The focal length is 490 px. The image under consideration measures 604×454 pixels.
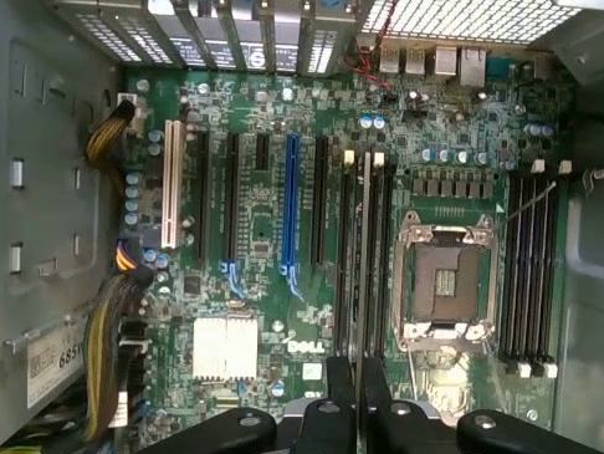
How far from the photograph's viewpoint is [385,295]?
351mm

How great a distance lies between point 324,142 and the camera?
1.119 feet

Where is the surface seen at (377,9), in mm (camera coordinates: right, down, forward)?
(42, -121, 270)

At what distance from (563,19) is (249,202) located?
0.731 feet

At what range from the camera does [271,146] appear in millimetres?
347

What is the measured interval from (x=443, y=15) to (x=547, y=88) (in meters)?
0.132

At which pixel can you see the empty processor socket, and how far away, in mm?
(448, 281), 355 mm

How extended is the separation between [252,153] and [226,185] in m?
0.029

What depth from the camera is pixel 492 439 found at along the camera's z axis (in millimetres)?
95

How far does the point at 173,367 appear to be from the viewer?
35.1cm

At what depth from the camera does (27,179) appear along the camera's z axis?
0.757 ft

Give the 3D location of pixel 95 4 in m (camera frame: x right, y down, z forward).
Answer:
(-0.098, -0.105, 0.232)

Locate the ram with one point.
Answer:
[364,255]

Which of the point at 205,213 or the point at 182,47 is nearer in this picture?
the point at 182,47

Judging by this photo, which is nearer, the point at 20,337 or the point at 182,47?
the point at 20,337

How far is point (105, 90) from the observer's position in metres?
0.322

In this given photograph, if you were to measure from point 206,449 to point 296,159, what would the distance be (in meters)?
0.264

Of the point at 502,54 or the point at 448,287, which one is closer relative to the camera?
the point at 502,54

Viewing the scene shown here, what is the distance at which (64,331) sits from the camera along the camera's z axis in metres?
0.277
